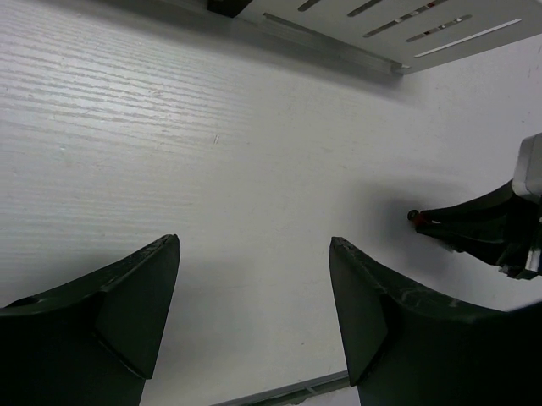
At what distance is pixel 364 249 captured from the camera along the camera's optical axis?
0.323 m

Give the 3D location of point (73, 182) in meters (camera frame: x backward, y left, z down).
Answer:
(-0.196, 0.114, -0.014)

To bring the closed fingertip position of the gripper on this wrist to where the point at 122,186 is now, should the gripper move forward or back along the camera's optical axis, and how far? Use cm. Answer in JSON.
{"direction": "forward", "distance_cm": 6.1}

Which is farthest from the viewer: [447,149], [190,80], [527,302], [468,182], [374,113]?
[527,302]

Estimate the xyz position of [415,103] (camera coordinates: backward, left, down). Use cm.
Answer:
(-34.4, -15.7, -10.7)

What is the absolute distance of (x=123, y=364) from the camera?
0.095 m

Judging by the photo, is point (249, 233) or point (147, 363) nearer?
point (147, 363)

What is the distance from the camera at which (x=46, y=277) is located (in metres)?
0.193

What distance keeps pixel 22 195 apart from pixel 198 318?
5.41 inches

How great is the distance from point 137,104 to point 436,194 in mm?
324

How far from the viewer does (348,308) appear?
114 mm

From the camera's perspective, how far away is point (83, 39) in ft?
0.632

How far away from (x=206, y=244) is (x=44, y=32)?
0.522 feet

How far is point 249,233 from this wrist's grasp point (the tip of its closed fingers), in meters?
0.109

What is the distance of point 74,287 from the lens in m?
0.088

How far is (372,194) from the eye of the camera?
0.322 m

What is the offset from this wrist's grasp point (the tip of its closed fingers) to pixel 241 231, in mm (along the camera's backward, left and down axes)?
(-106, 12, 2)

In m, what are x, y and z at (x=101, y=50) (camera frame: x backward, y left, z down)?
(-0.198, 0.098, -0.094)

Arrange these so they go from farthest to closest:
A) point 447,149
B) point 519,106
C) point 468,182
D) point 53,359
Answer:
1. point 519,106
2. point 468,182
3. point 447,149
4. point 53,359

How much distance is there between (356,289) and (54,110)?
19.0cm

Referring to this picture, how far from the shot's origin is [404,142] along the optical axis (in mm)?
340

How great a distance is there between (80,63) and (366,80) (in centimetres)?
23.5

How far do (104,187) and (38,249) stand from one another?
5.1cm

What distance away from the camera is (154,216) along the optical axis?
0.726ft

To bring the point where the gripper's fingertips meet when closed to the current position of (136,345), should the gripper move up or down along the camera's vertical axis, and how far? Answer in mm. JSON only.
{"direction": "down", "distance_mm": 27}

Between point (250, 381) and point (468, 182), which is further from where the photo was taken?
point (468, 182)

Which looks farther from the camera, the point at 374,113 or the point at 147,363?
the point at 374,113
